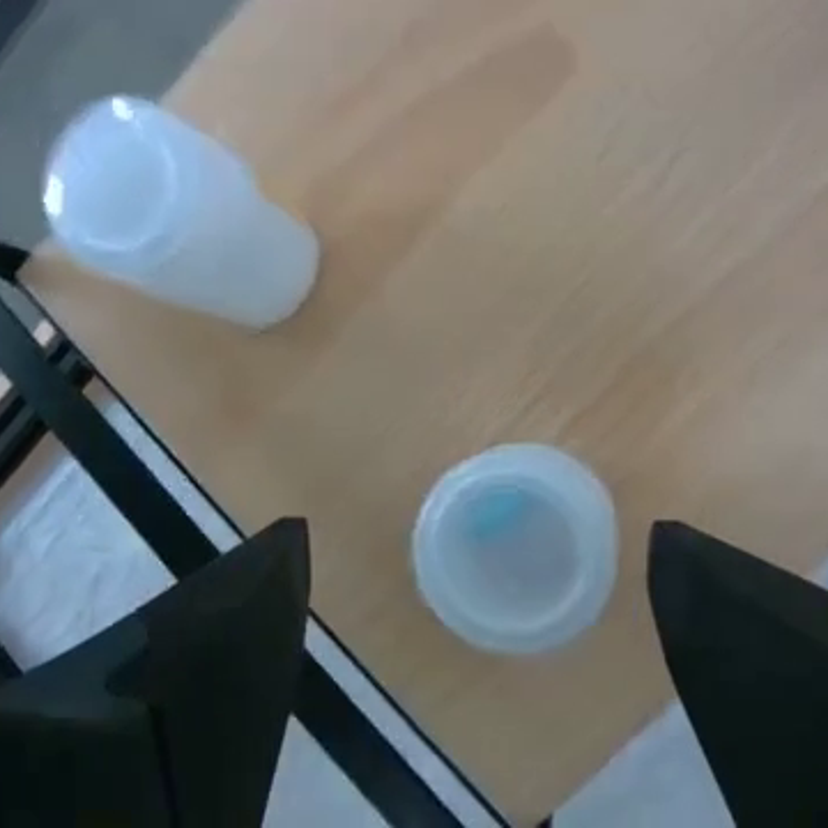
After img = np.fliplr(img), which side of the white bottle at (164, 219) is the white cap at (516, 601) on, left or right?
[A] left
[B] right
A
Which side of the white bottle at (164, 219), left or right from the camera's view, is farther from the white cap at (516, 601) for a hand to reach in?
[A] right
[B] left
B
